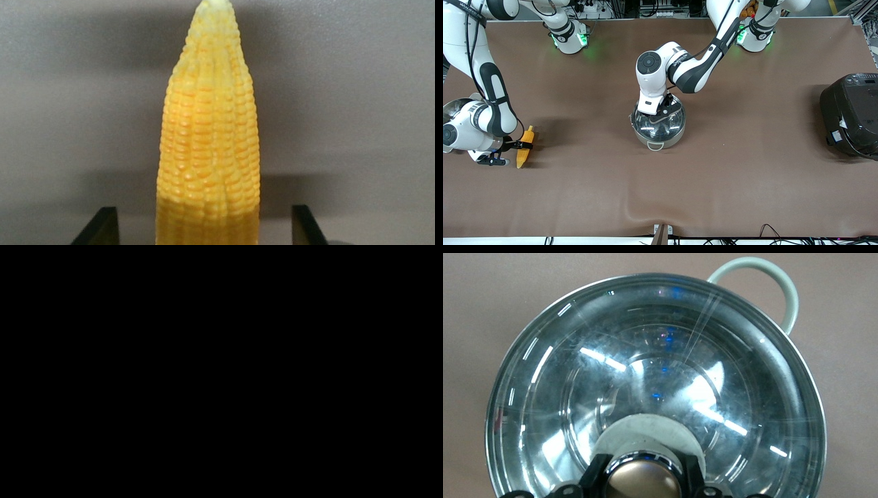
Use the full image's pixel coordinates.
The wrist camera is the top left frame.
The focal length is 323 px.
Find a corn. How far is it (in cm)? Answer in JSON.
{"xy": [209, 144], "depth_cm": 12.9}
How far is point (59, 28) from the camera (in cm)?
15.4
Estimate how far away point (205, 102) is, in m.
0.128
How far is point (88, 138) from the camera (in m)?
0.167
